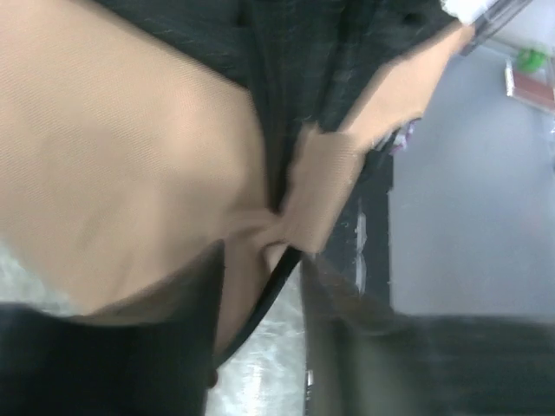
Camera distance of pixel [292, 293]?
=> about 45.4 centimetres
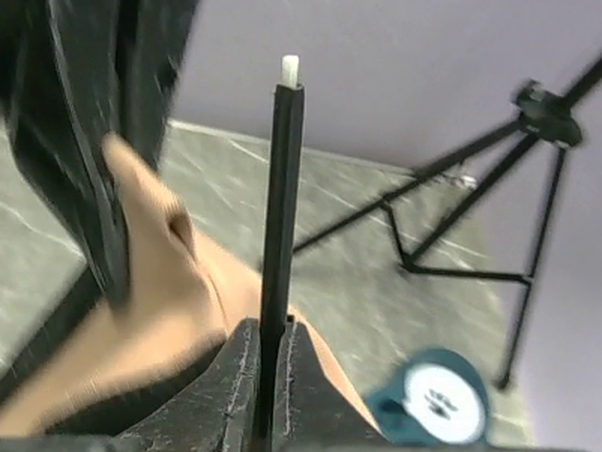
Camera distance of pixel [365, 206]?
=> about 60.5 centimetres
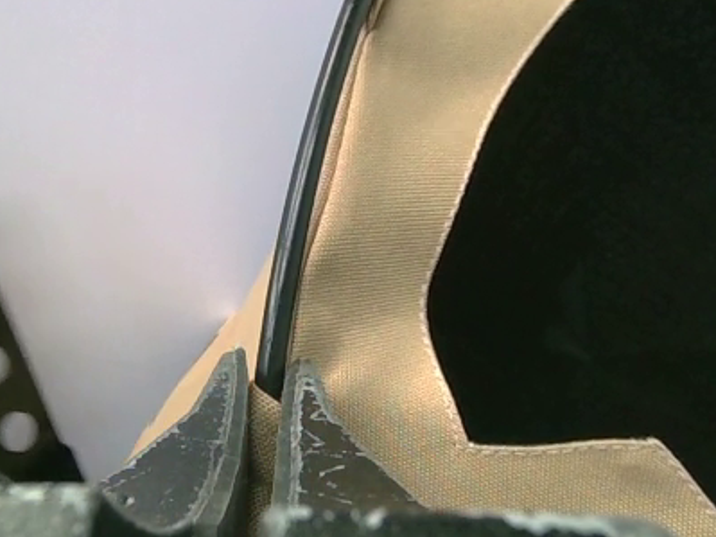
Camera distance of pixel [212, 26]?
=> about 47.4 centimetres
